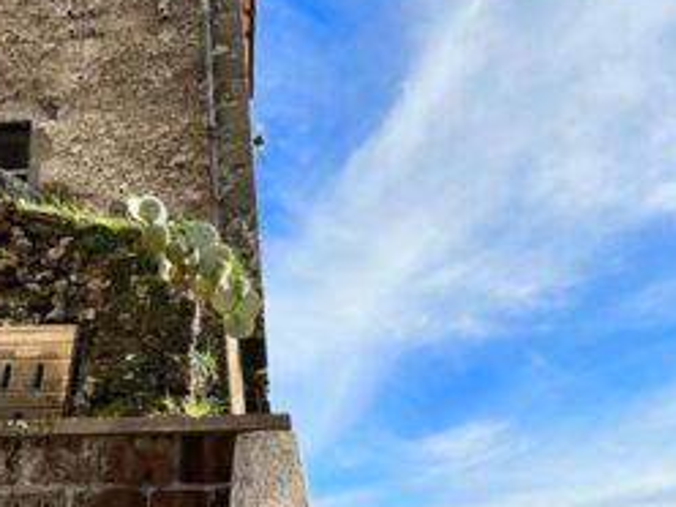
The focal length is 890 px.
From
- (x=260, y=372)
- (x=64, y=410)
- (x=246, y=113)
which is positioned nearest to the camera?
(x=64, y=410)

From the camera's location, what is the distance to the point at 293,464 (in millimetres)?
2923

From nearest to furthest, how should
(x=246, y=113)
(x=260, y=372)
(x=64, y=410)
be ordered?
(x=64, y=410) < (x=260, y=372) < (x=246, y=113)

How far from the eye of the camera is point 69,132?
11166 millimetres

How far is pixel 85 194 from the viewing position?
10776mm

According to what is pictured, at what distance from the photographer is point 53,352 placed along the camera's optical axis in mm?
6727

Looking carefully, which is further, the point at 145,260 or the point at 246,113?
the point at 246,113

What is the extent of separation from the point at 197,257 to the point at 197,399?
3.93 ft

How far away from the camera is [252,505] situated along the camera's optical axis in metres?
2.61

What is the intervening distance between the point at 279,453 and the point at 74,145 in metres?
8.85

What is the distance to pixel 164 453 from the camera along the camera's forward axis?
354cm

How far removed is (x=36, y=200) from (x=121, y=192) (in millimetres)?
2748

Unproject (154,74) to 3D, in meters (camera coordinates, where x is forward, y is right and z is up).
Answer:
(11.56, -2.40, 2.21)

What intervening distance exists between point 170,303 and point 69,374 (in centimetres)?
99

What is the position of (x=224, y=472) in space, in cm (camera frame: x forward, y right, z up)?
(350, -47, -90)

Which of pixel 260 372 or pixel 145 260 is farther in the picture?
pixel 260 372

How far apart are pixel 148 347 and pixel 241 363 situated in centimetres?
248

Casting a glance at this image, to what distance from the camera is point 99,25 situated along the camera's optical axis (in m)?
12.0

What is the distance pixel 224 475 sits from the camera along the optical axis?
3501 millimetres

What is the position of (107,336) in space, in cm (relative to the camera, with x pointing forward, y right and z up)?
(688, -185, -67)

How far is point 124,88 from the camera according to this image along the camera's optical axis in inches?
452

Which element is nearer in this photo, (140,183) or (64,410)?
(64,410)

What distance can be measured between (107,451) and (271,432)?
76 centimetres
